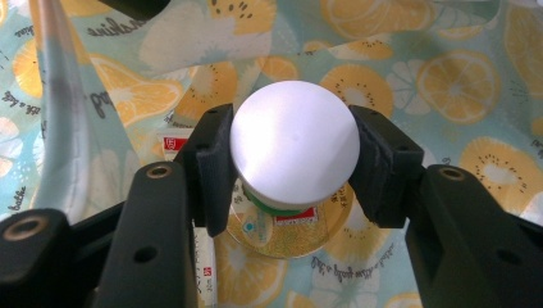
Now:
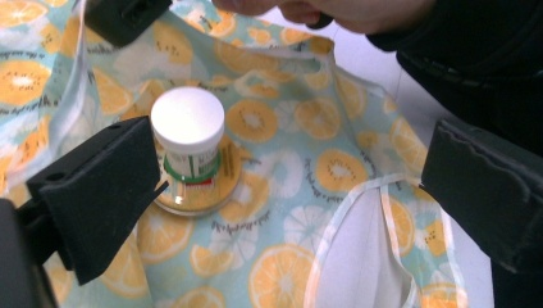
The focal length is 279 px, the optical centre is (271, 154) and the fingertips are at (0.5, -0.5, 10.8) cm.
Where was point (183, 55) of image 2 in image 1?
[260, 17]
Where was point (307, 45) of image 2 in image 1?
out of view
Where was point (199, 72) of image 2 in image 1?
[283, 42]
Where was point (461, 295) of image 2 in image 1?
out of view
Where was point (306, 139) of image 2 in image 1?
[440, 123]
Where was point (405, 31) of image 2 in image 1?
out of view
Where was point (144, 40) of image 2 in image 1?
[187, 0]
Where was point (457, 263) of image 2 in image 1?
out of view
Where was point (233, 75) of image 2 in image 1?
[342, 40]
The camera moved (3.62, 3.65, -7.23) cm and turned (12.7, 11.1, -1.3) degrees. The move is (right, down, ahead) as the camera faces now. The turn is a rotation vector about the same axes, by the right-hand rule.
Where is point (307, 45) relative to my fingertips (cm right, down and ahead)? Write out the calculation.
Match in image 1: out of view, so can't triangulate
Depth: about 21.4 cm
Right of the camera = (x - centre x) * depth / focal length = (307 - 271) * 21.4 / 279 = 2.8 cm
Down from the camera = (y - centre y) * depth / focal length = (45 - 154) * 21.4 / 279 = -8.4 cm
Offset = (right, down, depth) - fingertips = (2.8, -8.4, 21.4) - (0.5, -0.5, 10.8) = (2.3, -7.9, 10.6) cm
Would closing now pinch that exact spot? no
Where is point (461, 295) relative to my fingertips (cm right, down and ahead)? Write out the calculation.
Match in image 1: out of view, so can't triangulate
Depth: about 20.2 cm
Right of the camera: about 13.9 cm
Down from the camera: about 10.4 cm
Offset = (right, down, depth) - fingertips = (13.9, 10.4, 20.2) - (0.5, -0.5, 10.8) = (13.4, 10.9, 9.4) cm
Would closing now pinch that exact spot? no
